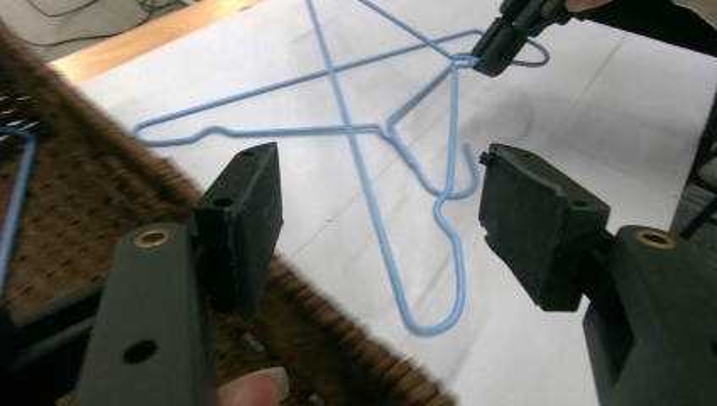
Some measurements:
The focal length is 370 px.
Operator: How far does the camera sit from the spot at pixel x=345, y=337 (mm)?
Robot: Somewhere near 106mm.
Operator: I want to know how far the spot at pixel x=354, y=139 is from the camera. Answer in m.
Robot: It's roughly 0.323m from the lens.
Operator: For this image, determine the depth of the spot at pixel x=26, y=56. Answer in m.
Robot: The camera is 0.191m from the spot at pixel x=26, y=56.
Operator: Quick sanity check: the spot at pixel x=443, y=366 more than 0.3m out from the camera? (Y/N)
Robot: N.
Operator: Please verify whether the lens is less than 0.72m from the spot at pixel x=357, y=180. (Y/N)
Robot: Y.
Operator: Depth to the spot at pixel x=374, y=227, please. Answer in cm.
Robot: Close to 26.9cm.
